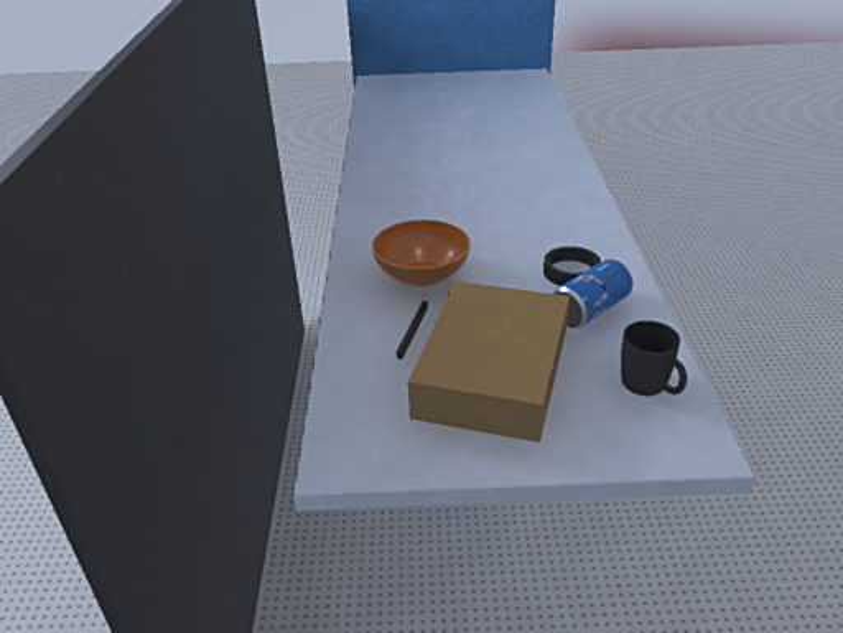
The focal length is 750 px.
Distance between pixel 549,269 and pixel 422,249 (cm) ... 22 cm
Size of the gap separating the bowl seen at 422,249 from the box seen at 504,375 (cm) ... 5 cm
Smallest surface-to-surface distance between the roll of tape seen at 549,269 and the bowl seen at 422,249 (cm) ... 13 cm
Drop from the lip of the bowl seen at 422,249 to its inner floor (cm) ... 6 cm
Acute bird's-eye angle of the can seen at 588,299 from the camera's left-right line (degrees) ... 42°
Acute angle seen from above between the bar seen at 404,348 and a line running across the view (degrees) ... 73°
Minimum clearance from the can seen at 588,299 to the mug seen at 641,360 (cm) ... 9 cm
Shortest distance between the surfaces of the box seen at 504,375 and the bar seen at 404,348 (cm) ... 5 cm
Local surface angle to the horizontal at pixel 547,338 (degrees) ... 0°
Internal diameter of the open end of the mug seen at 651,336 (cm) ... 7 cm
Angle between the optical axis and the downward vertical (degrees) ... 55°
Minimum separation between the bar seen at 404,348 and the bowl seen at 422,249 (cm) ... 3 cm
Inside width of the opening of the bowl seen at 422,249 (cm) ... 15 cm
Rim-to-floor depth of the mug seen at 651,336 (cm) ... 7 cm
